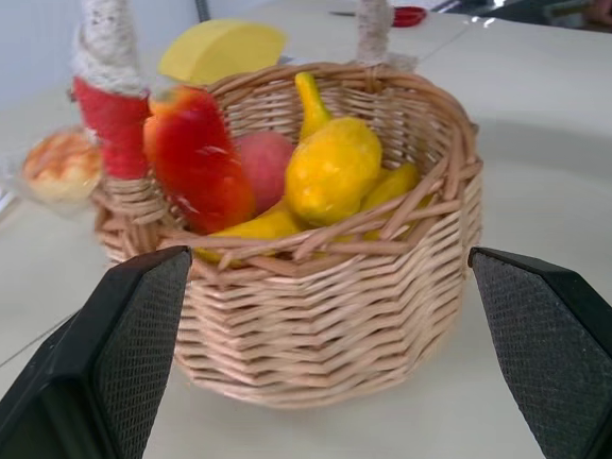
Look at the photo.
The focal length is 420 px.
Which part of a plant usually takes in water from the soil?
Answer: The roots
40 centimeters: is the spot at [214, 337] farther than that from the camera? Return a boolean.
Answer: False
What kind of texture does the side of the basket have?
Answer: A woven wicker texture
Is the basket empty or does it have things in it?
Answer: It has things in it
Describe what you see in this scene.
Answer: A wicker basket holding yellow and red fruit-like items stands on a pale tabletop between two dark gripper fingers. A few blurry things lie behind it, including a yellow object and something in clear wrapping.
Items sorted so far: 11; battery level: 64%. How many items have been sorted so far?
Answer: 11 items have been sorted so far.
